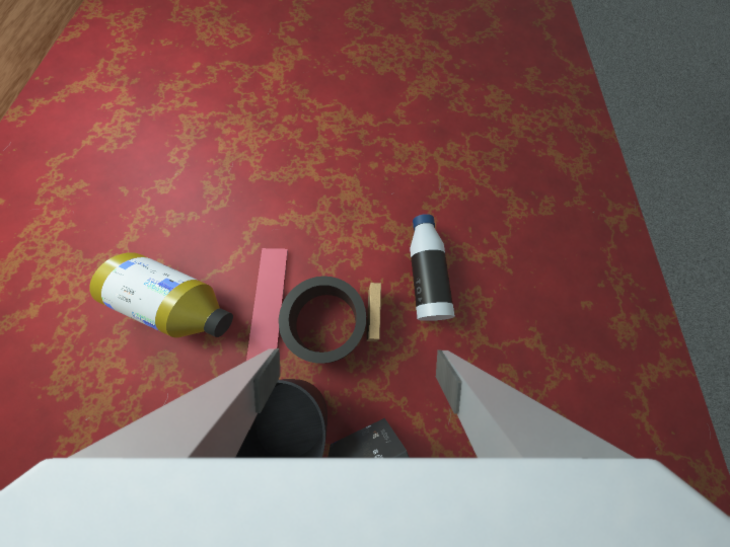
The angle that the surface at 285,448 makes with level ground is 0°.
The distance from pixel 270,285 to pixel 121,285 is 14.8 cm.
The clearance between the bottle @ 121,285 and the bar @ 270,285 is 2.3 cm.
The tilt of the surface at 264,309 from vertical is 90°.
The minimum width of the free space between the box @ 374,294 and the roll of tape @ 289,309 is 0.4 cm.
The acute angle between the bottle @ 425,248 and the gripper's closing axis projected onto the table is 87°.
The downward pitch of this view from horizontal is 71°.
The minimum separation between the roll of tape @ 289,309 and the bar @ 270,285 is 0.9 cm.
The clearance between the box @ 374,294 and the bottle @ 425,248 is 4.6 cm.
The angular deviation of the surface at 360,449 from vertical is 0°.
